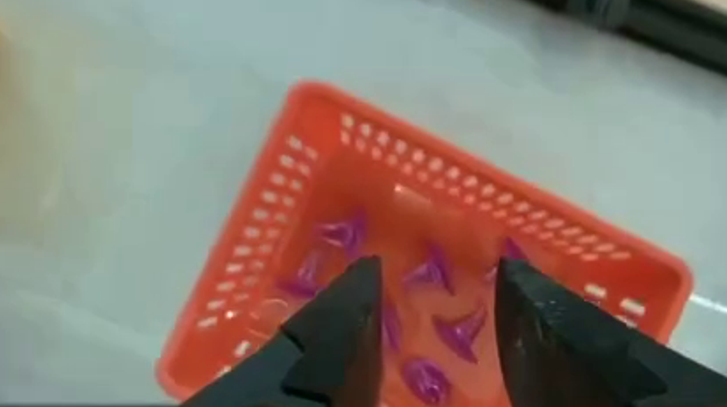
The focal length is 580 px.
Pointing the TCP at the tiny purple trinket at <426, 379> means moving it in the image down.
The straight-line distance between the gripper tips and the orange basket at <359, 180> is one hundred thirty-eight millimetres.
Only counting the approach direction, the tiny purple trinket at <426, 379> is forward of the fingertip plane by one hundred six millimetres.
